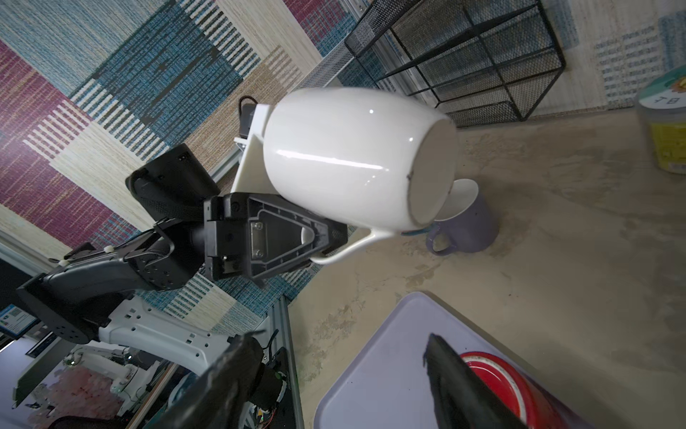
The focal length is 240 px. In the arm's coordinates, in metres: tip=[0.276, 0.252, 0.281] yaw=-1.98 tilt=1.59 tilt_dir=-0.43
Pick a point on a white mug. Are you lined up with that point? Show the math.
White mug: pixel (360, 148)
Going straight down, the gripper lands: below the image
Offset right in the image ≈ 0.049 m
Offset up in the image ≈ 0.052 m
Image right, in the arm's axes = (cos(yaw), sin(yaw)) = (cos(-1.98), sin(-1.98)) = (-0.398, -0.917)
Image up, in the arm's axes = (-sin(yaw), cos(yaw)) = (0.917, -0.398)
Move = offset right * image right + offset up * image up = 0.049 * (-0.398, -0.917) + 0.052 * (0.917, -0.398) = (0.028, -0.066) m
Goal = tip + move = (0.276, 0.252) + (0.028, -0.066) = (0.304, 0.186) m
Length of the move = sqrt(0.028^2 + (-0.066)^2) = 0.072 m
Lined up (within 0.02 m)? 0.072 >= 0.02, so no
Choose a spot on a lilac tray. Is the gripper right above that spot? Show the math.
Lilac tray: pixel (379, 394)
Going straight down, the gripper lands: below the image
Offset right in the image ≈ -0.140 m
Offset up in the image ≈ 0.149 m
Image right, in the arm's axes = (cos(yaw), sin(yaw)) = (cos(-1.98), sin(-1.98)) = (-0.398, -0.917)
Image up, in the arm's axes = (-sin(yaw), cos(yaw)) = (0.917, -0.398)
Move = offset right * image right + offset up * image up = -0.140 * (-0.398, -0.917) + 0.149 * (0.917, -0.398) = (0.192, 0.069) m
Goal = tip + move = (0.276, 0.252) + (0.192, 0.069) = (0.468, 0.321) m
Length of the move = sqrt(0.192^2 + 0.069^2) = 0.204 m
Lined up (within 0.02 m)? 0.204 >= 0.02, so no
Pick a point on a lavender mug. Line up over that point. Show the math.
Lavender mug: pixel (465, 221)
Going straight down, the gripper lands: below the image
Offset right in the image ≈ 0.095 m
Offset up in the image ≈ 0.255 m
Image right, in the arm's axes = (cos(yaw), sin(yaw)) = (cos(-1.98), sin(-1.98)) = (-0.398, -0.917)
Image up, in the arm's axes = (-sin(yaw), cos(yaw)) = (0.917, -0.398)
Move = offset right * image right + offset up * image up = 0.095 * (-0.398, -0.917) + 0.255 * (0.917, -0.398) = (0.196, -0.189) m
Goal = tip + move = (0.276, 0.252) + (0.196, -0.189) = (0.472, 0.063) m
Length of the move = sqrt(0.196^2 + (-0.189)^2) = 0.272 m
Lined up before moving (within 0.02 m)? 0.272 >= 0.02, so no
